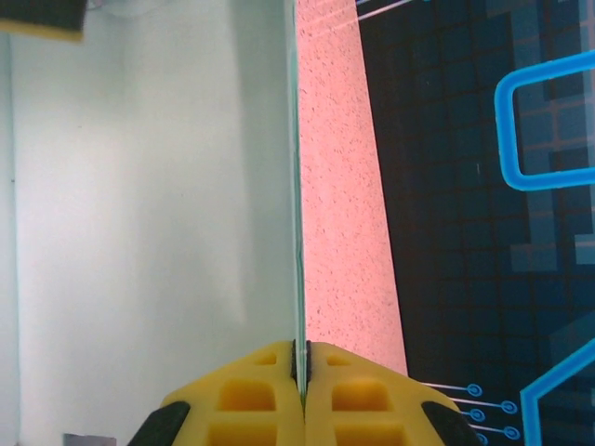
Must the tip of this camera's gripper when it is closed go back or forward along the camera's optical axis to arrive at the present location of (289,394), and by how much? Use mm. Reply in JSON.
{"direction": "back", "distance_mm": 28}

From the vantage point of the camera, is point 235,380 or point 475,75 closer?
point 235,380

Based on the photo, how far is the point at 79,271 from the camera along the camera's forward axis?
0.515ft

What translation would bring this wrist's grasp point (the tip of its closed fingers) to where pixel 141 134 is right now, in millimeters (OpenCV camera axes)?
(-68, -74, 60)

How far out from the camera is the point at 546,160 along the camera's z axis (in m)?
0.401

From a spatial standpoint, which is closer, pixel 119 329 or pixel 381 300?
pixel 119 329

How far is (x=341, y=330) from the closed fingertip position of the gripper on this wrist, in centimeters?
26.2

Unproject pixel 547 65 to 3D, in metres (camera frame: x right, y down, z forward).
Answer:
(0.264, -0.172, 0.383)

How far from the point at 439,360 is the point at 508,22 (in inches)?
16.63

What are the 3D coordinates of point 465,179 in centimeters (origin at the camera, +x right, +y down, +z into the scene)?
(20.3, -5.7, 44.2)

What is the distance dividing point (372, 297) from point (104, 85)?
349 millimetres

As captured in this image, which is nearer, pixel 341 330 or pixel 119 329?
pixel 119 329

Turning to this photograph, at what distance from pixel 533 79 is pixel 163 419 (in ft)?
1.553

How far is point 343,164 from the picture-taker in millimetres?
380

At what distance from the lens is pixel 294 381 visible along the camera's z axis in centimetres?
6.9

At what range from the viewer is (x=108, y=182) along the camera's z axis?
15.6 cm

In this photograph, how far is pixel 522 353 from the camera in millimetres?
449

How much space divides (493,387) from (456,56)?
1.380ft

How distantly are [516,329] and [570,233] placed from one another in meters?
0.132

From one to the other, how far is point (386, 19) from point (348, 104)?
0.138 m

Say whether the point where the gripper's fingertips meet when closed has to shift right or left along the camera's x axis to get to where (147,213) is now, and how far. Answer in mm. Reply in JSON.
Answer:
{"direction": "left", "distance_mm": 67}

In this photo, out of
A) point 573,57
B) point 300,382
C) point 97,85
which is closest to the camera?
point 300,382

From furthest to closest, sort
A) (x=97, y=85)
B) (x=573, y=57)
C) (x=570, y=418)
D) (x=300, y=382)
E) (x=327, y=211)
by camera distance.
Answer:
1. (x=570, y=418)
2. (x=573, y=57)
3. (x=327, y=211)
4. (x=97, y=85)
5. (x=300, y=382)

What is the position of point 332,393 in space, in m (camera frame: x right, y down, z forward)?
(0.006, 0.031, 0.066)

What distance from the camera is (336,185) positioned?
1.181ft

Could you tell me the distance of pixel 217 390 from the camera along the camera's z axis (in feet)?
0.218

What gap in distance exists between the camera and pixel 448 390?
0.502 metres
